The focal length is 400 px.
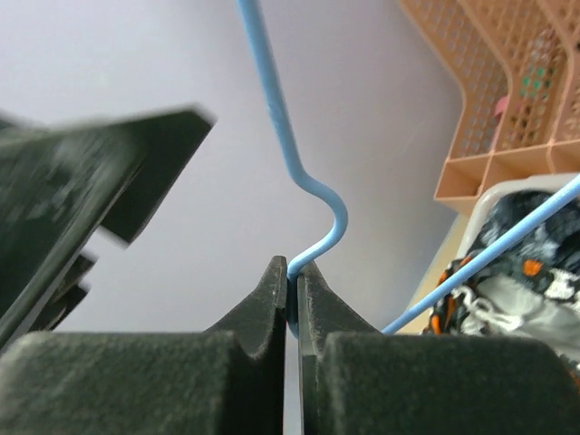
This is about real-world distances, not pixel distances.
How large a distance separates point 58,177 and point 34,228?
14mm

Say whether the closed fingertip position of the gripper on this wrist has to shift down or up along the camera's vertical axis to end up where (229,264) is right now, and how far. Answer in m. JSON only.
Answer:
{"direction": "down", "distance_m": 0.055}

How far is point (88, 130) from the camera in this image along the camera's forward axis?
89 mm

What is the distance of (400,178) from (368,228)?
0.098 m

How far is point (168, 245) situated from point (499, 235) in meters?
0.428

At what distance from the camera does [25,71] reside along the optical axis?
1.541 ft

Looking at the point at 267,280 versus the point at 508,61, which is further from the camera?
the point at 508,61

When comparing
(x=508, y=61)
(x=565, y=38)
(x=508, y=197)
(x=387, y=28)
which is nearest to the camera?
(x=508, y=197)

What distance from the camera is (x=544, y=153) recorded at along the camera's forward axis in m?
0.450

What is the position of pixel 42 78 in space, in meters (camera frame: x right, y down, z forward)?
(-0.297, -0.167, 0.476)

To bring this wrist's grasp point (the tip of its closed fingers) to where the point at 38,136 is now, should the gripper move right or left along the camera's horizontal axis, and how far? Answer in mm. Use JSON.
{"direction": "left", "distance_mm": 58}

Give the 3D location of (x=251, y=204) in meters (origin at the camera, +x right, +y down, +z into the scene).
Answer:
(-0.057, -0.019, 0.595)

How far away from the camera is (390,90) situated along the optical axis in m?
0.611

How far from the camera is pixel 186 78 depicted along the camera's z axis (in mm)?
524

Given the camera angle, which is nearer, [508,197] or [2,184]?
[2,184]

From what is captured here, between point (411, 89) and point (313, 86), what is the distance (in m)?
0.166

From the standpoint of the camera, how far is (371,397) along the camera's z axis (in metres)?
0.031

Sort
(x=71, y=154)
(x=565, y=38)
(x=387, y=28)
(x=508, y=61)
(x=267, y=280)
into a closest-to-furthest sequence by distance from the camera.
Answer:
(x=71, y=154), (x=267, y=280), (x=565, y=38), (x=508, y=61), (x=387, y=28)

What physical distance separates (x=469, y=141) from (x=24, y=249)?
619 millimetres

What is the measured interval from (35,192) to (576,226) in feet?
1.150

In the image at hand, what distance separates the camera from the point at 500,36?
52.3 cm

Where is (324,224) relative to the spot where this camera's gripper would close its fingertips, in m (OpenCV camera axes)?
(0.056, -0.006, 0.489)

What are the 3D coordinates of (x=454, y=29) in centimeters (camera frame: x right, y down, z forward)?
(24.7, -28.1, 58.5)

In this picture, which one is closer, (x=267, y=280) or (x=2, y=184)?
(x=2, y=184)

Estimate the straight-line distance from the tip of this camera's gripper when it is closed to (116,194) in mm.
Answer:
74

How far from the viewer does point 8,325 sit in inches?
3.68

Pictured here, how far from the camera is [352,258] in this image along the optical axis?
0.669 metres
